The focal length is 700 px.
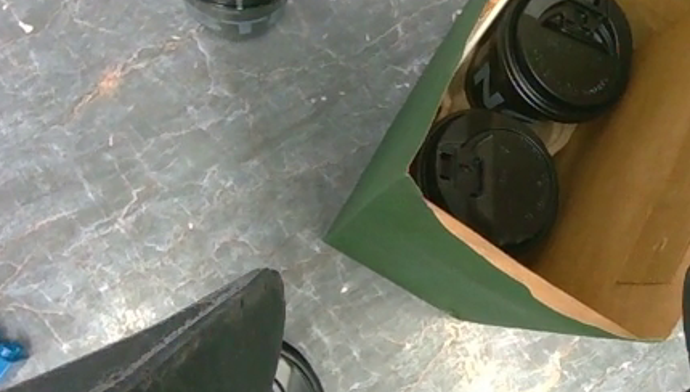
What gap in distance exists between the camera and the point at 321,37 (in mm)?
502

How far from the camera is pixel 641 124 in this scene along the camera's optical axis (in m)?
0.35

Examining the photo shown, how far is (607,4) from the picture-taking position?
1.313 feet

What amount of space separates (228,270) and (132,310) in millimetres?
61

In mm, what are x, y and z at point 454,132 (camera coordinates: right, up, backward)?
(62, 35, -385)

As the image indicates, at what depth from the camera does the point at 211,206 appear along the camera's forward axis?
1.567ft

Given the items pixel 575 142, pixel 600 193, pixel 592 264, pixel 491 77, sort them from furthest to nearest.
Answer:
pixel 575 142 → pixel 491 77 → pixel 600 193 → pixel 592 264

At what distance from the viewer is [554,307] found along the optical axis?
0.729 ft

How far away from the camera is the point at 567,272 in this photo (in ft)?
1.09

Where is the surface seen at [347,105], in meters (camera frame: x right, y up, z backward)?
(0.004, 0.064, -0.498)

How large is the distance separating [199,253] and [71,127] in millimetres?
110

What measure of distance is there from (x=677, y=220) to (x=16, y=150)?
15.38 inches

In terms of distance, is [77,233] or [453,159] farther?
[77,233]

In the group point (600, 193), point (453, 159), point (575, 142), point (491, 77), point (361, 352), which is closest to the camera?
point (600, 193)

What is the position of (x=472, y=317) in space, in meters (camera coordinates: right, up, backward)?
(0.082, -0.078, -0.440)

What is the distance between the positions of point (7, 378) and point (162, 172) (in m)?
0.14

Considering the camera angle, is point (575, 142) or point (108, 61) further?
point (108, 61)

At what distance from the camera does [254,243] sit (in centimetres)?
47.8

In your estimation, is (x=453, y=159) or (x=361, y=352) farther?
(x=361, y=352)

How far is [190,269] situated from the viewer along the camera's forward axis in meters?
0.47

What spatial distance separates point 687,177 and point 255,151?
29.7 cm

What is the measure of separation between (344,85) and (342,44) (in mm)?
30

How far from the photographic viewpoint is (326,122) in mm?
495
